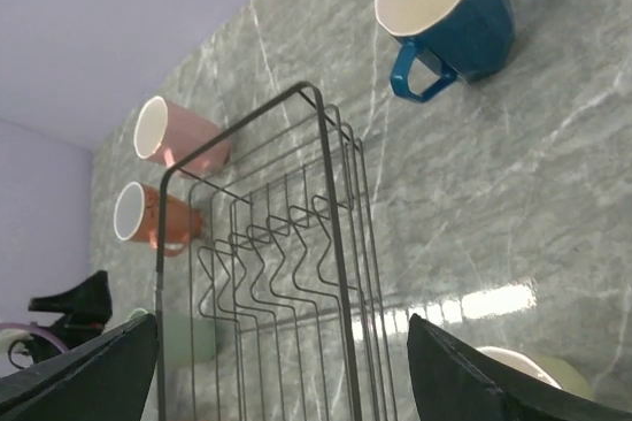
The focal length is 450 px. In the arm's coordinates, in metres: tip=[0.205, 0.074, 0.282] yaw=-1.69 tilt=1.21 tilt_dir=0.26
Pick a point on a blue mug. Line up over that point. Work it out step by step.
Blue mug: pixel (460, 36)
Spot straight below the gripper: (543, 341)
Gap right in the image ≈ -0.015 m
Gap up in the image ≈ 0.225 m
Image right, in the arm's axes = (cos(yaw), sin(yaw)) = (cos(-1.69), sin(-1.69)) = (-0.119, -0.993)
Image up, in the arm's axes = (-sin(yaw), cos(yaw)) = (0.993, -0.119)
Move = gap right * image right + gap up * image up = -0.015 * (-0.119, -0.993) + 0.225 * (0.993, -0.119) = (0.225, -0.012) m
Target = tip + move = (0.205, 0.074) + (0.225, -0.012) = (0.430, 0.062) m
Length of the move = sqrt(0.225^2 + (-0.012)^2) = 0.225 m
Lined up before the move (within 0.02 m)? 0.225 >= 0.02, so no
